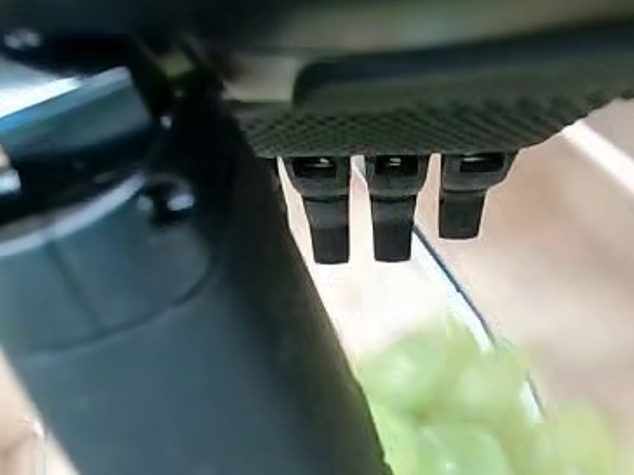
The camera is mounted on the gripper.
Q1. Taking 25 mm as the threshold, is the spot at column 218, row 387 beyond it from the camera? Yes or no?
A1. yes

Q2. Relative to the camera, is the spot at column 622, row 401 farther off than the spot at column 60, row 355? Yes or no?
A2. yes

Q3. The spot at column 326, row 148 or the spot at column 269, row 409, which one's closer?
A3. spot at column 269, row 409

